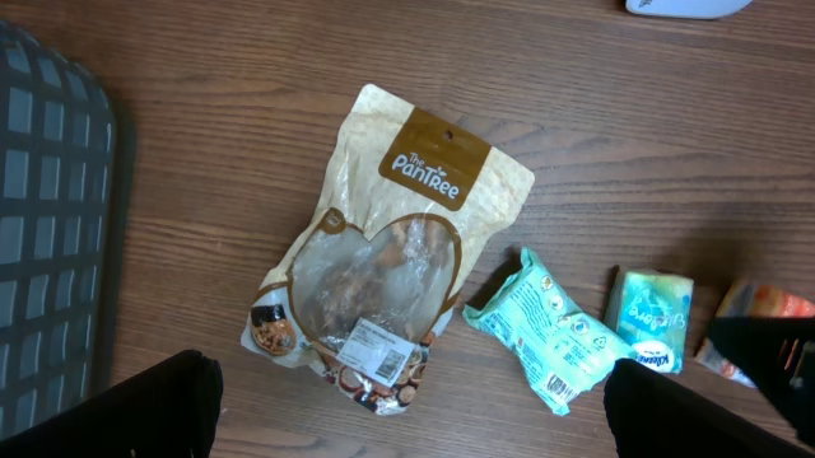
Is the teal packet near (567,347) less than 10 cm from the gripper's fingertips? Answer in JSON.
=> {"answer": false}
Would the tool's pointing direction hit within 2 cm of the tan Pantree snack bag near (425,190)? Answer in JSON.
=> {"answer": false}
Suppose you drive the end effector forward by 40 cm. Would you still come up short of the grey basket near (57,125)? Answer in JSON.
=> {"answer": false}
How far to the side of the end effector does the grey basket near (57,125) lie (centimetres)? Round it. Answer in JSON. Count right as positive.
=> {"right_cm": -21}
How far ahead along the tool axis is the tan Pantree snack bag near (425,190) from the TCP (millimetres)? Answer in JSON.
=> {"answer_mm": 216}
